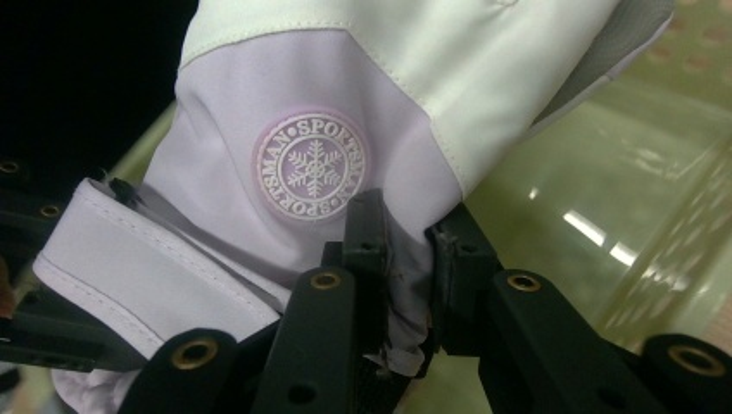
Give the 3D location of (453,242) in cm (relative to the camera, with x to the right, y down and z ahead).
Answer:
(1.9, 0.8, 8.2)

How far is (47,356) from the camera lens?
10.4 cm

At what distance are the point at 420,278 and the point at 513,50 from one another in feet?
0.18

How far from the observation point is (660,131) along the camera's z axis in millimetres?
179

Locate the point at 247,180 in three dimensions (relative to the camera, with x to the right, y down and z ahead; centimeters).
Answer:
(-2.9, -0.6, 9.2)

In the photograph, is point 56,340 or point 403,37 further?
point 56,340

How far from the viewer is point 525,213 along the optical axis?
0.607 feet

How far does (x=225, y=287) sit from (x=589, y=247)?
15.8 centimetres

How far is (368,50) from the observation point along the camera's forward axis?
0.09 m

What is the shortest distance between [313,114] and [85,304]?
0.09m

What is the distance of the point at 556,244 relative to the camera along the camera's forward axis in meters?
0.17

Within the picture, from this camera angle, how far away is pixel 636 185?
17.4 centimetres

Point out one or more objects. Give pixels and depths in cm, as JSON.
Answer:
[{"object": "round snowflake badge", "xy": [313, 168], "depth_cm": 9.2}]

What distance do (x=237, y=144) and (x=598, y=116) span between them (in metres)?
0.18

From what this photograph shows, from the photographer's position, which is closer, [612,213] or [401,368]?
[401,368]

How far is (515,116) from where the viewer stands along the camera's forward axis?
8.2 cm

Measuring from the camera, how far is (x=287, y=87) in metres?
0.09

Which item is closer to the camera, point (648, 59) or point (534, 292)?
point (534, 292)
